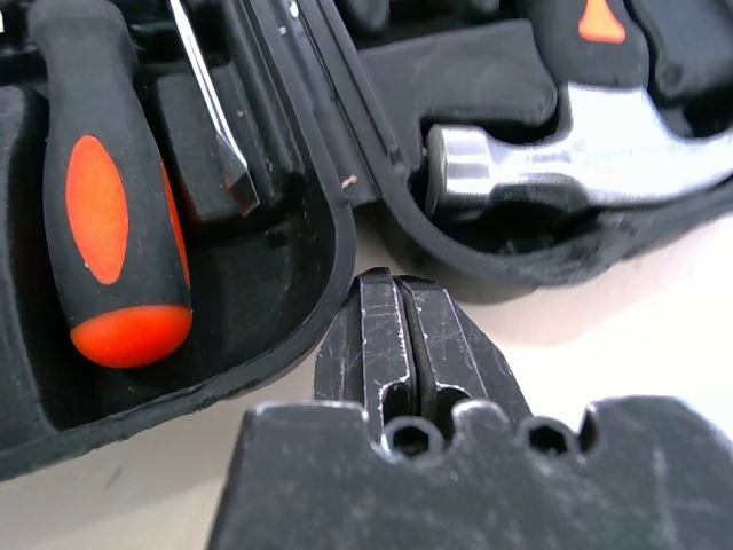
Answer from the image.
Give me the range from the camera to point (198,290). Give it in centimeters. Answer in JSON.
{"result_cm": 10.3}
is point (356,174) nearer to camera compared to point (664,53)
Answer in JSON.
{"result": true}
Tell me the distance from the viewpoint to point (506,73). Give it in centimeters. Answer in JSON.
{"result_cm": 11.9}
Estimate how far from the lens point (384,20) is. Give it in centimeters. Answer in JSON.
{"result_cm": 12.5}
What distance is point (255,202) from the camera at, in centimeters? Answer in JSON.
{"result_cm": 9.9}
